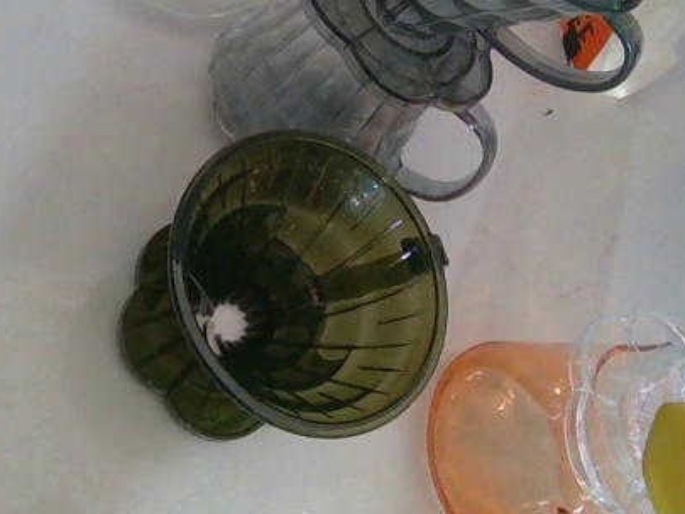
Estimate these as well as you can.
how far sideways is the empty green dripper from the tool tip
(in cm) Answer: Left: 0.3 centimeters
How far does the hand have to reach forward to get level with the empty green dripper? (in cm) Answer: About 16.5 centimeters
